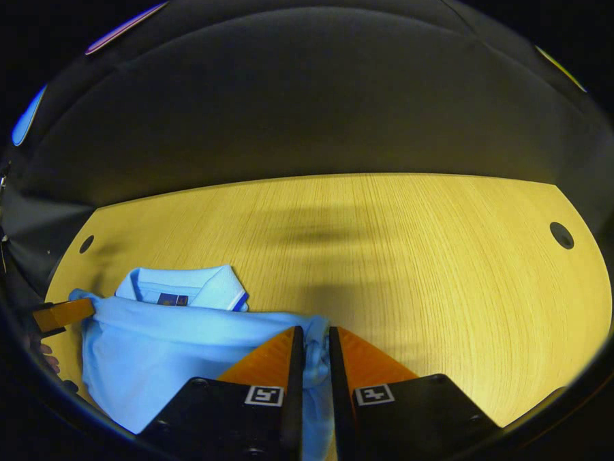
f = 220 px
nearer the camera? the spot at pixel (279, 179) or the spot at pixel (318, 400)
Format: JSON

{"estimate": "spot at pixel (318, 400)"}

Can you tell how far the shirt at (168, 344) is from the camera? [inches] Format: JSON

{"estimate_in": 5.0}

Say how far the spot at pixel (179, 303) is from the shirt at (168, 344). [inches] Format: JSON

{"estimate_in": 1.9}

